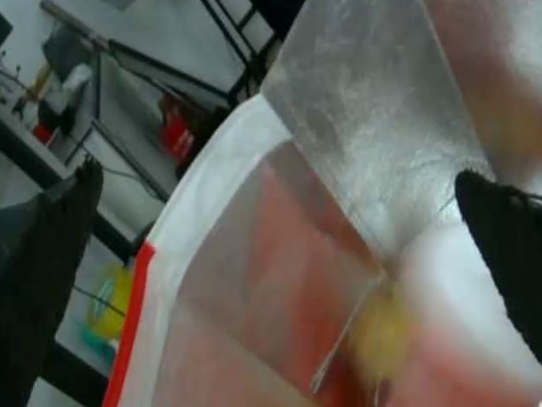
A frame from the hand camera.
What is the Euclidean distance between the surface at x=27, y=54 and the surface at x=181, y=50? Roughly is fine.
approximately 0.9 m
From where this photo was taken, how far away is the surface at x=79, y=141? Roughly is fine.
approximately 1.6 m
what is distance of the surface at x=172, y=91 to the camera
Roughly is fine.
approximately 2.6 m
